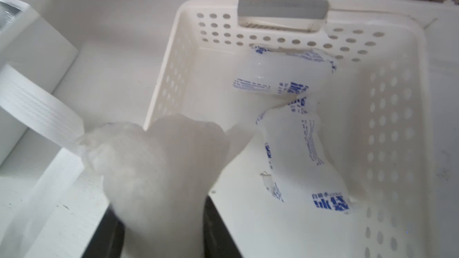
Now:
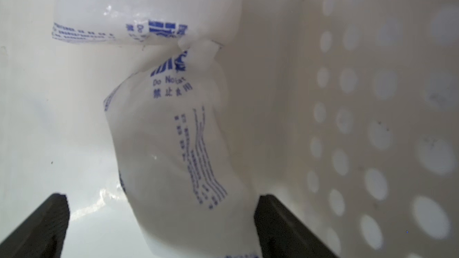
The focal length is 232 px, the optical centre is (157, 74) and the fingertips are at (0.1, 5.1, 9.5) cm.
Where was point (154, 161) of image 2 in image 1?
[289, 139]
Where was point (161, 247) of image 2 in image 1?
[289, 185]
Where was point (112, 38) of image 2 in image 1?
[268, 88]
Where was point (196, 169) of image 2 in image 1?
[310, 147]
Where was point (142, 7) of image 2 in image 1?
[287, 77]
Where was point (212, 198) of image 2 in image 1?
[318, 161]
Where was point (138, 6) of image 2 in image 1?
[286, 76]
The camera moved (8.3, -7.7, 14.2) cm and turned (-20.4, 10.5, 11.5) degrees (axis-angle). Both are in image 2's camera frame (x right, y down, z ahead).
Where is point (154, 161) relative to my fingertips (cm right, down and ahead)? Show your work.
In image 1: (289, 139)
Lens distortion: small
Without the rotation = (289, 139) rotated by (20.4, -10.5, -11.5) degrees = (237, 32)
Disparity in y = 32 - 161 = -129 px
Pixels from centre = 32 - 74 = -42 px
Depth = (focal length * move down - pixels from centre * move ahead) / disparity = (232 * (-7.7) - (-42) * 14.2) / (-129) = (-1786.4 - (-596.4)) / (-129) = -1190 / (-129) = 9.2 cm
Right of the camera: about -0.1 cm
Down from the camera: about 3.2 cm
Offset = (right, down, depth) - fingertips = (-0.1, 3.2, 9.2) - (0.1, 5.1, 9.5) = (-0.2, -1.9, -0.3) cm
Is that point where the fingertips would close? maybe
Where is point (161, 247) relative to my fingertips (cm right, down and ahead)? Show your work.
In image 1: (289, 185)
Lens distortion: small
Without the rotation = (289, 185) rotated by (20.4, -10.5, -11.5) degrees = (239, 71)
Disparity in y = 71 - 247 = -176 px
Pixels from centre = 71 - 74 = -3 px
Depth = (focal length * move down - pixels from centre * move ahead) / disparity = (232 * (-7.7) - (-3) * 14.2) / (-176) = (-1786.4 - (-42.6)) / (-176) = -1743.8 / (-176) = 9.9 cm
Right of the camera: about 0.2 cm
Down from the camera: about 6.9 cm
Offset = (right, down, depth) - fingertips = (0.2, 6.9, 9.9) - (0.1, 5.1, 9.5) = (0.1, 1.8, 0.4) cm
Is that point where the fingertips would close? no
